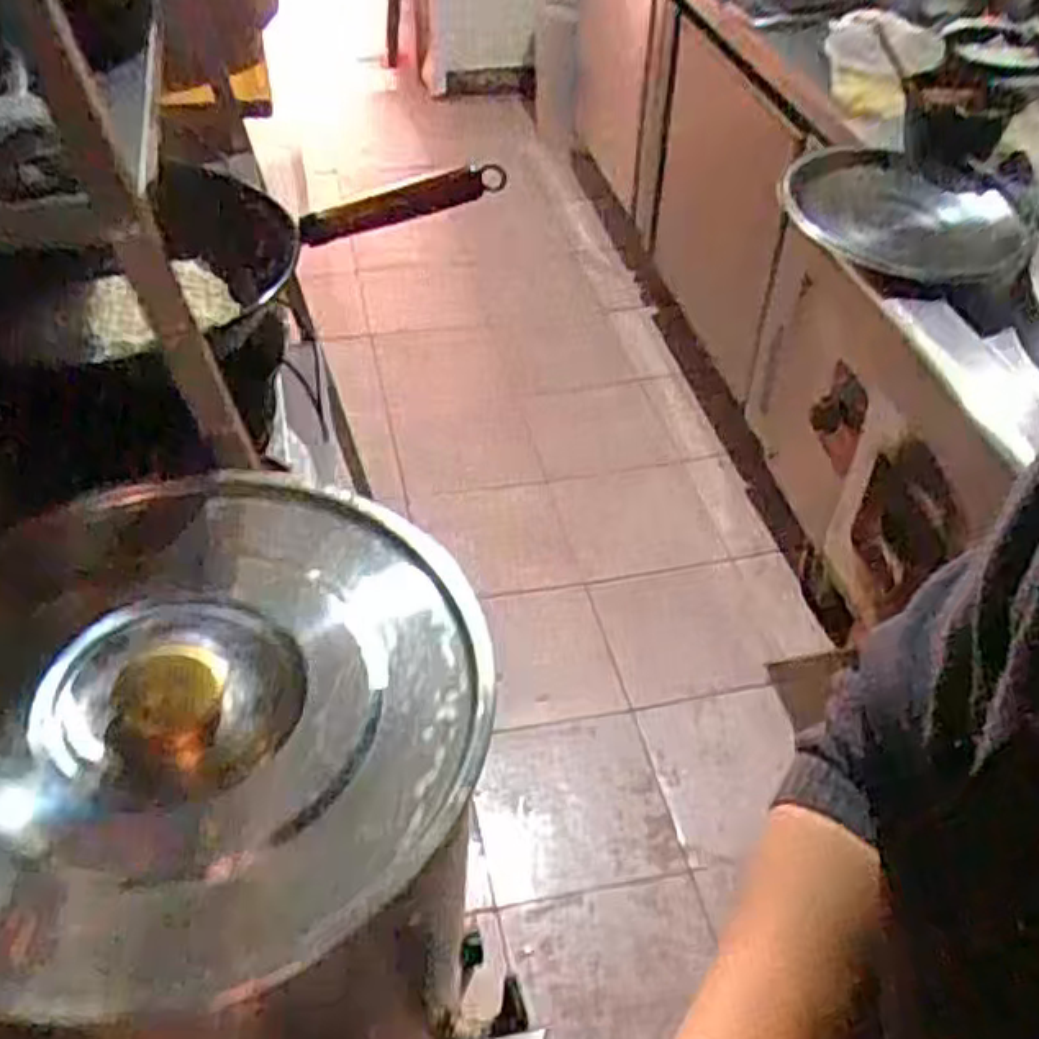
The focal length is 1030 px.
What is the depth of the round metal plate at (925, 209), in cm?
135.7
